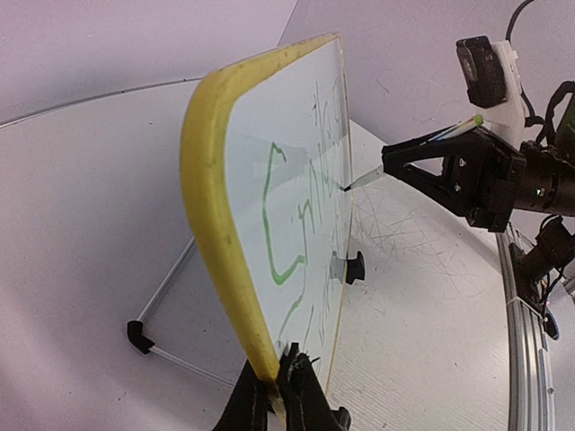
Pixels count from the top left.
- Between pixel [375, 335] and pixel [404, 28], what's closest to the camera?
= pixel [375, 335]
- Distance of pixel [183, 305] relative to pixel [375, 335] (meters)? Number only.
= 0.184
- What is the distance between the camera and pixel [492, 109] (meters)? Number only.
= 0.189
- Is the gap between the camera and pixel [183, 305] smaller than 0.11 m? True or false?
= False
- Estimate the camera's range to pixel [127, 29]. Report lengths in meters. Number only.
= 0.378
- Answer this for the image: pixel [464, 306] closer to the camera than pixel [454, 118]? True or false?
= True
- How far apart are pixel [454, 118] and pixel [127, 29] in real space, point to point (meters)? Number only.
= 0.697
